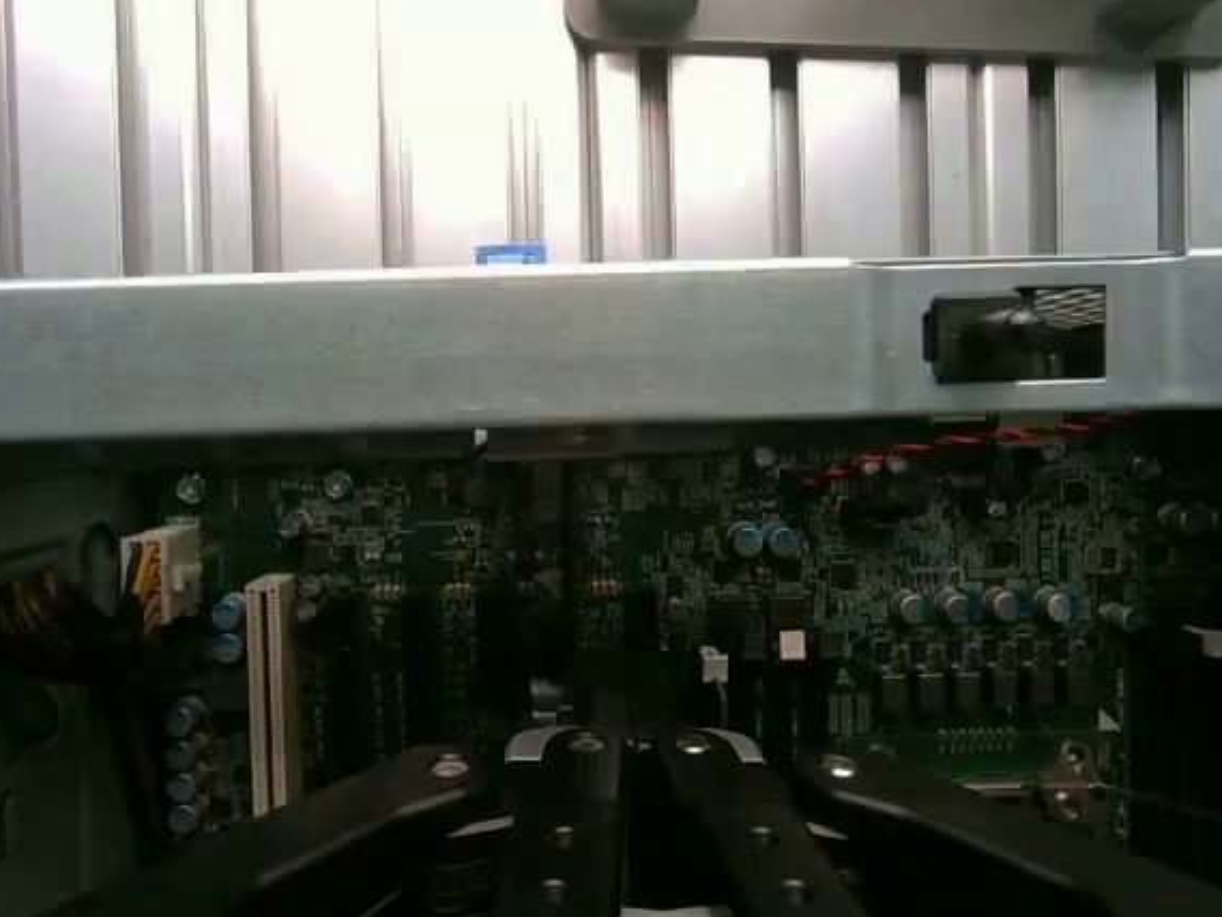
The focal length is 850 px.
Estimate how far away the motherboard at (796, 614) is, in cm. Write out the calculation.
Physical size: about 29.2 cm
Endpoints: (166, 650), (1191, 593)
Size in pixels = sqrt((1191 - 166)^2 + (650 - 593)^2) = 1027 px
Depth = focal length * physical size / size in pixels = 850 * 29.2 / 1027 = 24.2 cm
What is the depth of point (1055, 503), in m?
0.24
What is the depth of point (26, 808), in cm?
19.0
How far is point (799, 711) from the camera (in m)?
0.24
